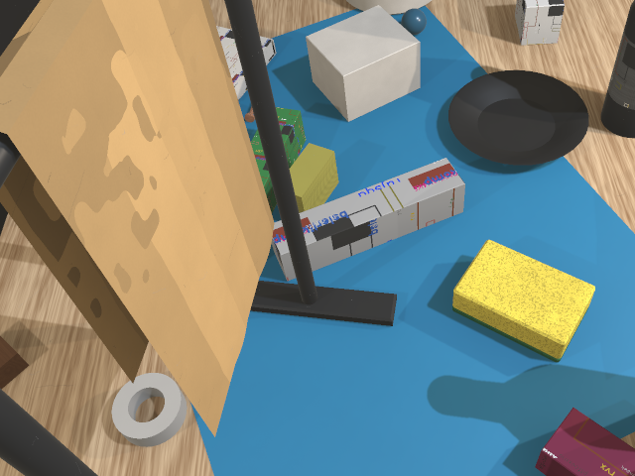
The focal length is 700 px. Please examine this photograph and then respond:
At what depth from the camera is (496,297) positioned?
0.604 meters

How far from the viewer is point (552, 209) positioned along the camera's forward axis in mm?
697

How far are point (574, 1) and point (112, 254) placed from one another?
0.816 meters

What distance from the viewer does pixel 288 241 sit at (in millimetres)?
574

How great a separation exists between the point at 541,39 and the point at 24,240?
64.4 centimetres

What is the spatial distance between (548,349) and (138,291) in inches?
16.30

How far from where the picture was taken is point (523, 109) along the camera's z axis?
30.73 inches

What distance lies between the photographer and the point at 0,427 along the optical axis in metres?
0.213

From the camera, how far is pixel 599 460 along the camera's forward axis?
50.6cm

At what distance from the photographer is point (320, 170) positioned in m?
0.701

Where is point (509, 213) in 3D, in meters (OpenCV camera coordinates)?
(0.195, -0.025, 0.700)

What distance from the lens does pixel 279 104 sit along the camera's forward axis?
840mm

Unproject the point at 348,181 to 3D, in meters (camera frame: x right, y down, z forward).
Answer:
(0.034, -0.061, 0.751)

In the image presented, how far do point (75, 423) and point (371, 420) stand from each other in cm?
26.0

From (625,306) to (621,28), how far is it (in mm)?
408

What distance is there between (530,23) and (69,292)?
2.333ft

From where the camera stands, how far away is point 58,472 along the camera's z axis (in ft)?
0.807

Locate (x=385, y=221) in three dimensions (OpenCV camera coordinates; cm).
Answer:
(6.6, -1.6, 67.0)
